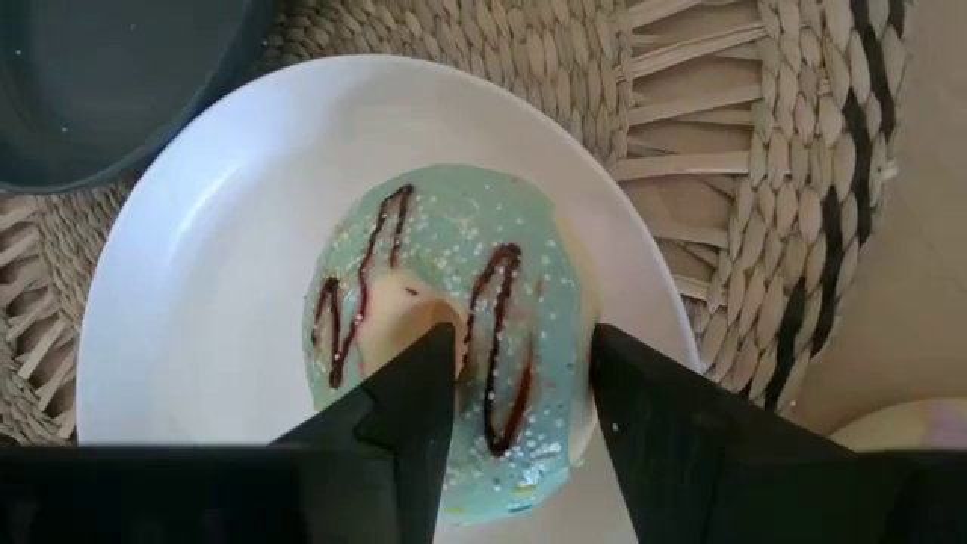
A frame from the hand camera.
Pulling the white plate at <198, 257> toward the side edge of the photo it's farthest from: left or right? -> right
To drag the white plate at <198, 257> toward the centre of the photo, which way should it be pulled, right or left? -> right
